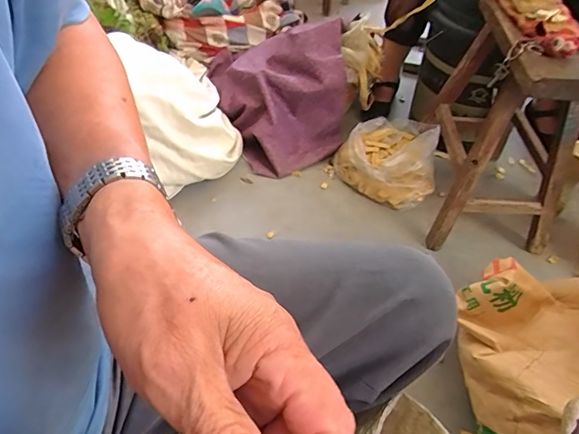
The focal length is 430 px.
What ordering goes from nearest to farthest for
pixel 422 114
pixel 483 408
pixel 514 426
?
pixel 514 426
pixel 483 408
pixel 422 114

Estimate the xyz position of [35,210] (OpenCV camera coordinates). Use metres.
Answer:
(-0.124, -0.003, 0.210)

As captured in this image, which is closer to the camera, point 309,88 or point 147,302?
point 147,302

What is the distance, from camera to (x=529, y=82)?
2.353ft

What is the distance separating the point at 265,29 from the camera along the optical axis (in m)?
1.590

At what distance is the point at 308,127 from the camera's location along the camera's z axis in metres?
1.182

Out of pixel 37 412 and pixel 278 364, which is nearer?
pixel 278 364

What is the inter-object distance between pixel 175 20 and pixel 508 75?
1143mm

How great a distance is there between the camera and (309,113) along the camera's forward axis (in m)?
1.169

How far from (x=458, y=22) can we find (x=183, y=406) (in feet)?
3.673

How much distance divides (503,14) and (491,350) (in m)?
0.657

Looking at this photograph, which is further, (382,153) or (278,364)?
(382,153)

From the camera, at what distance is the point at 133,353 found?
0.153 m

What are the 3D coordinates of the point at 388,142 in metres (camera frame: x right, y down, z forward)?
(0.258, -0.195, 1.132)

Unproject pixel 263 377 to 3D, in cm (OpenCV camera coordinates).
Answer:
(-1.0, 5.9, 15.8)

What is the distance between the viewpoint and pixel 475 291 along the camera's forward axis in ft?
2.357

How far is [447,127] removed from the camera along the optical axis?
102.7cm

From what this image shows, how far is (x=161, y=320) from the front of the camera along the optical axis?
15.5 cm

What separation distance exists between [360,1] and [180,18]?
3.026 ft

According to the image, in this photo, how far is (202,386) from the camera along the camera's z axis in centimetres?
14.7

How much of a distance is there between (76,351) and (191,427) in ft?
0.472

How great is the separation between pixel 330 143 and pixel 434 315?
33.92 inches

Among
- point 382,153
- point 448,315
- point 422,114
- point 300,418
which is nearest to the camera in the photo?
point 300,418
